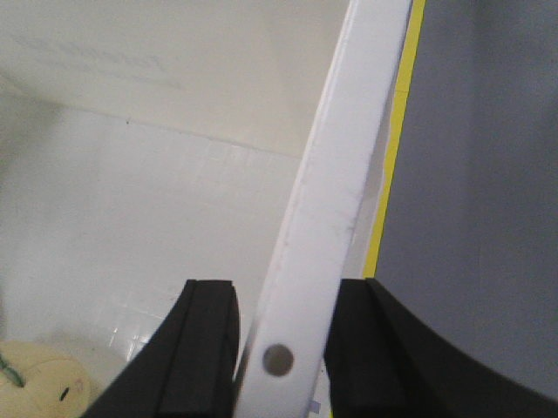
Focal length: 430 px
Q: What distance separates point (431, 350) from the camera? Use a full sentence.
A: Relative to the camera, point (431, 350) sits at a depth of 0.079 m.
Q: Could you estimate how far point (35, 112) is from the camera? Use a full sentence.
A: Point (35, 112) has a depth from the camera of 0.404 m.
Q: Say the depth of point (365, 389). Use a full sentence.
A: Point (365, 389) is at a depth of 0.076 m.
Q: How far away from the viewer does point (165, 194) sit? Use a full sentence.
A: Point (165, 194) is at a depth of 0.357 m.
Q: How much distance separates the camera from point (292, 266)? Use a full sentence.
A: Point (292, 266) has a depth from the camera of 0.087 m.
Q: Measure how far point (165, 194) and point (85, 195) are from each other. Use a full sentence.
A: A string stretched from point (165, 194) to point (85, 195) would measure 0.072 m.
